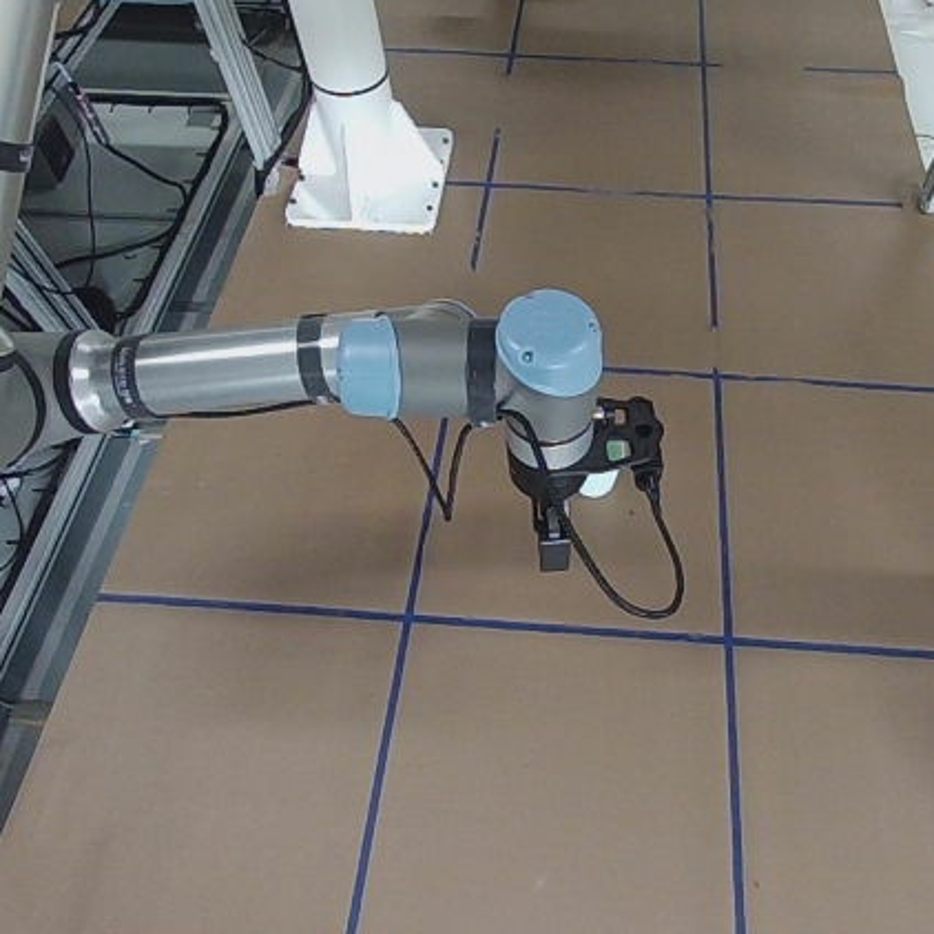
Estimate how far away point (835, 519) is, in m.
1.104
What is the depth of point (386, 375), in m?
0.587
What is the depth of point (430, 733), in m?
0.947
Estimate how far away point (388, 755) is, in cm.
93.3
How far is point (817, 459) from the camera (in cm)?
115.7
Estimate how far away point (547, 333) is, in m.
0.575
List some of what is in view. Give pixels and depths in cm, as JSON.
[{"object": "clear plastic bag", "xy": [930, 7], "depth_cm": 196.2}]
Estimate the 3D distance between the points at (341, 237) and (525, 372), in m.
0.941
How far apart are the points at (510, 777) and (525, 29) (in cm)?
149.1
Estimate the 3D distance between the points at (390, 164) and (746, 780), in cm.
108.8
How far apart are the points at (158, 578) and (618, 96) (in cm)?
120.3
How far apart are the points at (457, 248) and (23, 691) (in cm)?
140.2
